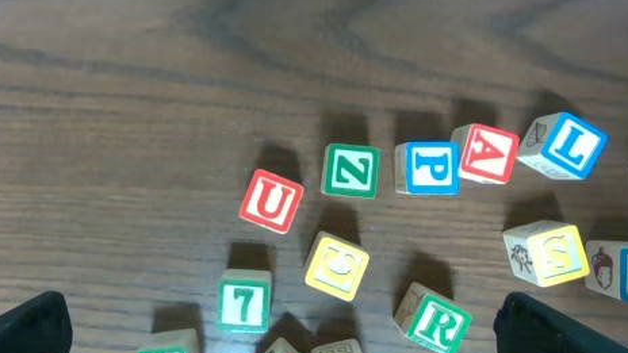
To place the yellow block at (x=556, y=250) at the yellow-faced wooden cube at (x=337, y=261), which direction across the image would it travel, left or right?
Left
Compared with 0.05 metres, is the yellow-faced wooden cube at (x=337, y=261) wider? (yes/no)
No
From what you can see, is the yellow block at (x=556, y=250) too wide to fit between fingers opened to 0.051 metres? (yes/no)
No
